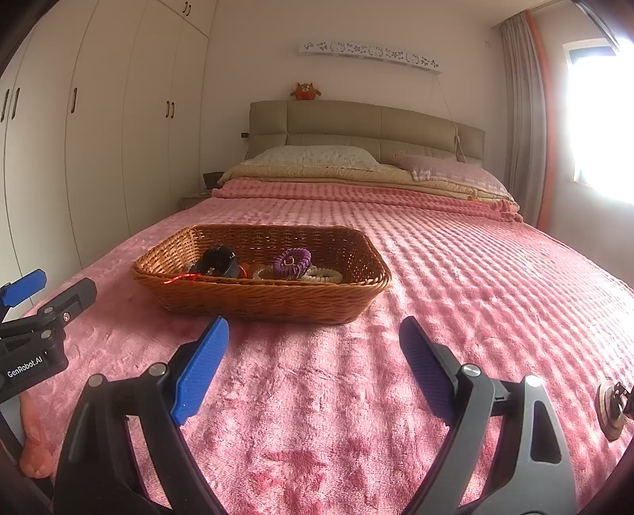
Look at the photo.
whats closer to the camera the spot at pixel 337,151 or the woven wicker basket at pixel 261,300
(Use 'null' if it's out of view.) the woven wicker basket at pixel 261,300
What's the range from the camera to the spot at pixel 387,243? Roughly is fine. 51 cm
